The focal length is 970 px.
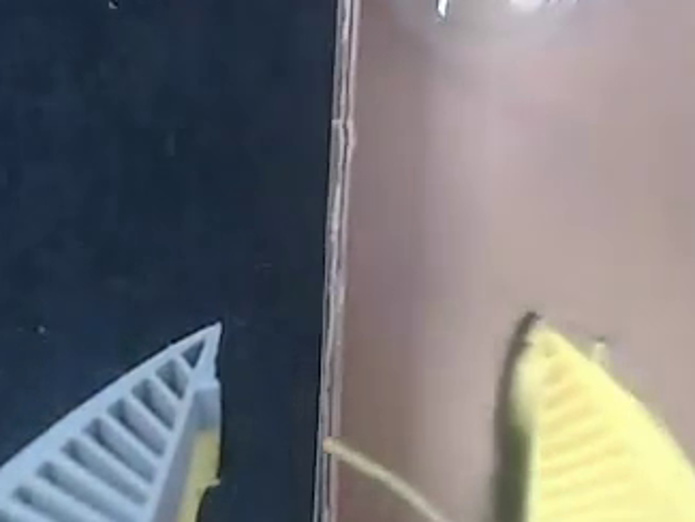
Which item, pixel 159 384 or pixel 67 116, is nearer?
pixel 159 384

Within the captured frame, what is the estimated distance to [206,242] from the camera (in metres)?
0.180

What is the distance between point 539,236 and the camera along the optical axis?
18.6 cm

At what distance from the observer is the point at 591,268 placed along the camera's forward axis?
18.6 centimetres

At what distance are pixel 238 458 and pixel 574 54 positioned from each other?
0.326 feet

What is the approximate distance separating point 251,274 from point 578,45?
0.251ft

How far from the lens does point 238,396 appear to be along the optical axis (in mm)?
180

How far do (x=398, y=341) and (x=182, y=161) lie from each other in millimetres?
53

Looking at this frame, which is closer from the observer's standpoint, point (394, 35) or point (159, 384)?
point (159, 384)

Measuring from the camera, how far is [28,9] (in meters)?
0.179

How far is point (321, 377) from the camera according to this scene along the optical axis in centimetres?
17.9

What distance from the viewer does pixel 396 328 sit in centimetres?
18.4

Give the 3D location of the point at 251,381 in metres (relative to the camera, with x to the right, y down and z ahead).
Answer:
(-0.018, 0.022, 0.180)

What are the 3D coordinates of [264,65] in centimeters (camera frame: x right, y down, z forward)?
(-1.6, -3.7, 18.2)

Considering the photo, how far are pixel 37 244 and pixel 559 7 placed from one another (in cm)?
10.8

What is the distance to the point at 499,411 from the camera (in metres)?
0.184

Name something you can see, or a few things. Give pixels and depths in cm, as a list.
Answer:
- box (678, 255): 18.7 cm
